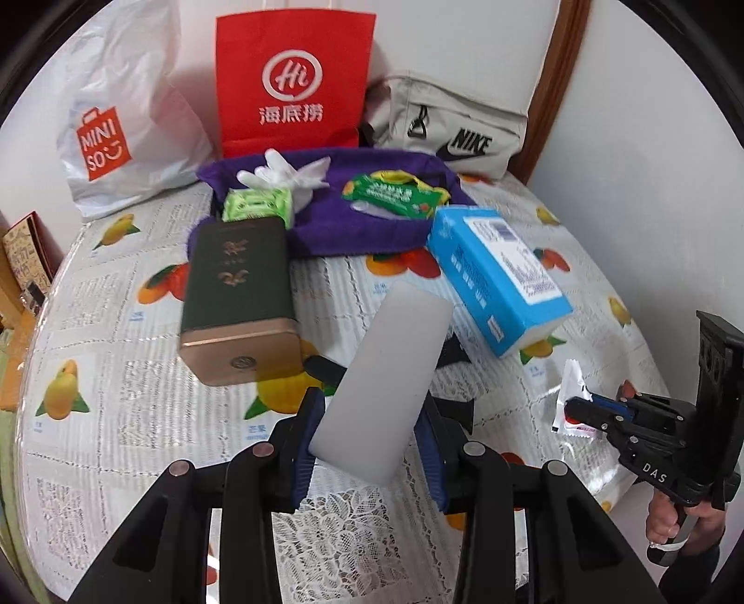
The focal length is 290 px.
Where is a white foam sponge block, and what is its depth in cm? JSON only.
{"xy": [362, 435], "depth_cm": 9.2}
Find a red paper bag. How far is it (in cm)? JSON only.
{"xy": [290, 91], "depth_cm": 30.3}
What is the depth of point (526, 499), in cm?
6.0
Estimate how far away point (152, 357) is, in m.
0.193
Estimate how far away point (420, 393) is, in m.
0.105
